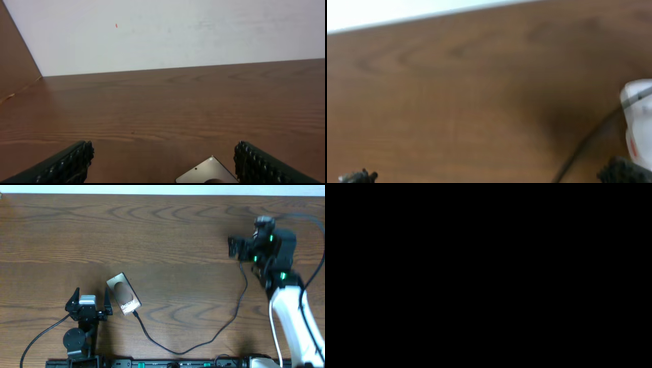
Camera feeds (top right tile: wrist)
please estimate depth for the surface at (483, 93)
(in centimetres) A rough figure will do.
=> 36
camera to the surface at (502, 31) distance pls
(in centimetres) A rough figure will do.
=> 42
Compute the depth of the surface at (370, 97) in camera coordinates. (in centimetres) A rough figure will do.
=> 40
